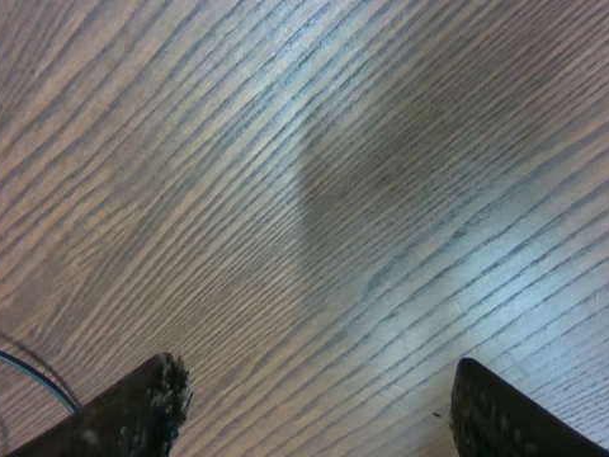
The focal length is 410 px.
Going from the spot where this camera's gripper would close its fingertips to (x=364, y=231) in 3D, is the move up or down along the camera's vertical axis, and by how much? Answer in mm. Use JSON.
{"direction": "up", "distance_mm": 33}

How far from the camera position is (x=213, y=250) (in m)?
0.20

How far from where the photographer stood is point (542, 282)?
184 mm

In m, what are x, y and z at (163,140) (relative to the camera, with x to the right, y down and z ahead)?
(-0.063, -0.039, 0.185)

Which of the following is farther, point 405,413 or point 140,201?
point 405,413

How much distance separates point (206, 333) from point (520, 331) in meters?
0.16

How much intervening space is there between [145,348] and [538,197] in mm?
213

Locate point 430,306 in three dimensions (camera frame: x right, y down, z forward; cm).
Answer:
(6.1, 3.8, 19.7)

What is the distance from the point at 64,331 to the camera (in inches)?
9.30

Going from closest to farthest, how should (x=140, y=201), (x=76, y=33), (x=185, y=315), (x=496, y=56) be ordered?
(x=496, y=56) < (x=76, y=33) < (x=140, y=201) < (x=185, y=315)

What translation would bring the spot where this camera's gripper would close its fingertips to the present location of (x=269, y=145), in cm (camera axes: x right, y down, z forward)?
(-1.9, -7.0, 8.4)

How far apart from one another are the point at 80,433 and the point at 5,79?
185 mm

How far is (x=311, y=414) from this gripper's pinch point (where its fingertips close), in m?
0.16

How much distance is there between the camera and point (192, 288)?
0.21 meters

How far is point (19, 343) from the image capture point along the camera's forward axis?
244 mm

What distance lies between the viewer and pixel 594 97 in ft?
0.50

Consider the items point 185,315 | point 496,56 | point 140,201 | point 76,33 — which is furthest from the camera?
point 185,315

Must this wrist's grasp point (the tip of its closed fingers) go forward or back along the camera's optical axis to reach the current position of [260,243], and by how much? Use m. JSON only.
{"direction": "forward", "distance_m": 0.103}

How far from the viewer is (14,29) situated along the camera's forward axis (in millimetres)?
176

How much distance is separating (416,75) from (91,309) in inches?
7.93

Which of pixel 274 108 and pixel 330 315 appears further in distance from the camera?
pixel 330 315

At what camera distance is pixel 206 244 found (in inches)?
7.94

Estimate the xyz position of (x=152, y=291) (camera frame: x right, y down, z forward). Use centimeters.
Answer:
(-7.8, 3.2, 21.7)

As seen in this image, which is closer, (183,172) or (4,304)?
(183,172)

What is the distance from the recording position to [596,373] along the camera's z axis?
0.20 meters

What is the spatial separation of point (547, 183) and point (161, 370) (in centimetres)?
16.2

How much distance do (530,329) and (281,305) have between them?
12.3cm
